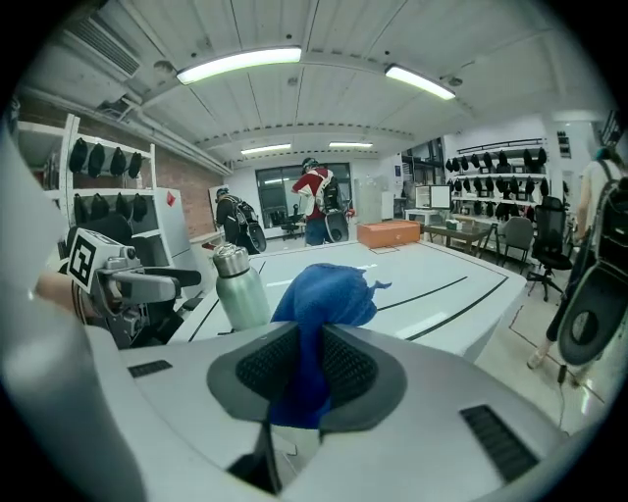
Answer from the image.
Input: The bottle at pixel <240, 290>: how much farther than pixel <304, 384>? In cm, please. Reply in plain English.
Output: 11.7 cm behind.
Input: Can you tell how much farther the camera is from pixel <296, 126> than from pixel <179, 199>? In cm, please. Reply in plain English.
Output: Depth difference is 123.9 cm.
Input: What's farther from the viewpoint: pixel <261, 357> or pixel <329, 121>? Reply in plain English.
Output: It would be pixel <329, 121>.
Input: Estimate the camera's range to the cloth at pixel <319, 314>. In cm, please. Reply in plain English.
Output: Roughly 9.9 cm.
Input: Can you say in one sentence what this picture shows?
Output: A gripper holds a bunched blue cloth at a white table with a green metal bottle on it, in a room with people and shelves in the background.
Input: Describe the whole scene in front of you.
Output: In the foreground, my gripper's dark jaws hold a blue cloth by a white table, with a pale green bottle and an orange box on the table. Another gripper with a black-and-white marker is on the left. Behind the table, people wearing backpack-like gear stand in a bright room with racks of dark items, chairs and ceiling lights.
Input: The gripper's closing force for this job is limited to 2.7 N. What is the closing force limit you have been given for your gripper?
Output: 2.7 N
